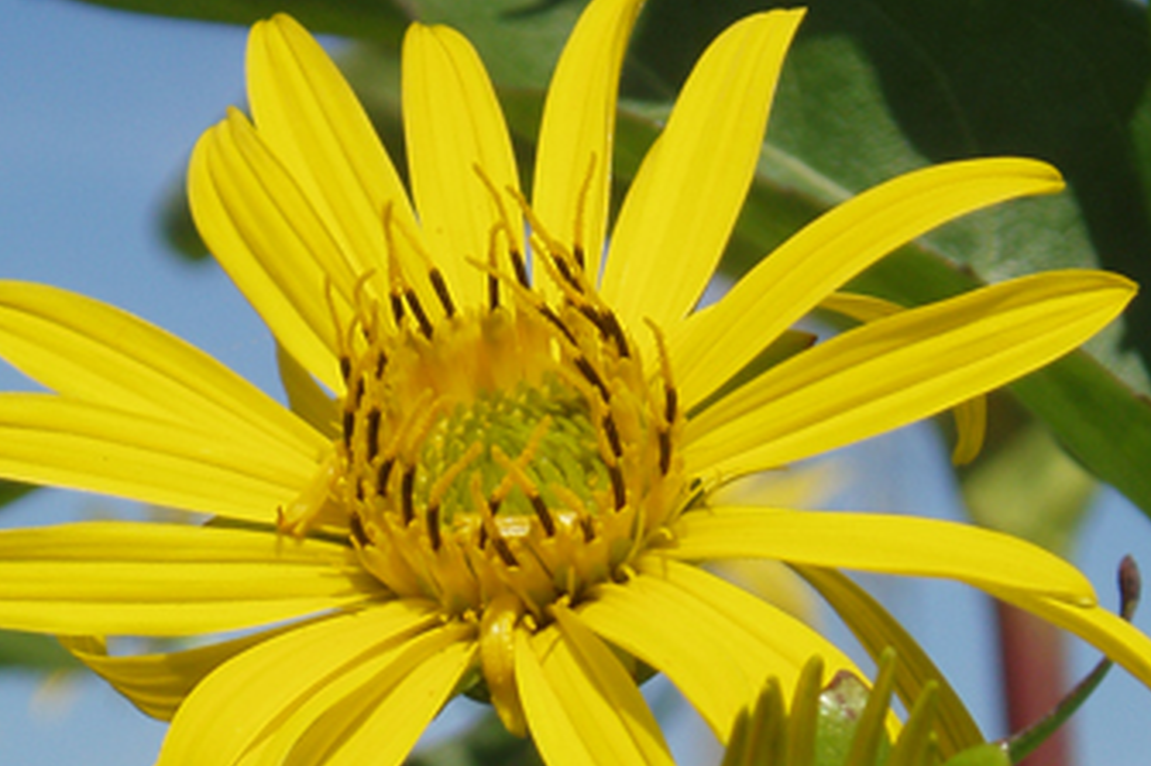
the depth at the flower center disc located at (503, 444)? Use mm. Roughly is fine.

195

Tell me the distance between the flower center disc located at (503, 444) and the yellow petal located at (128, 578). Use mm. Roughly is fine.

27

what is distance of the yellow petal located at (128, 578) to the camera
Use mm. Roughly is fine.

180

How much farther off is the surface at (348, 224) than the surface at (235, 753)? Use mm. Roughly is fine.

34

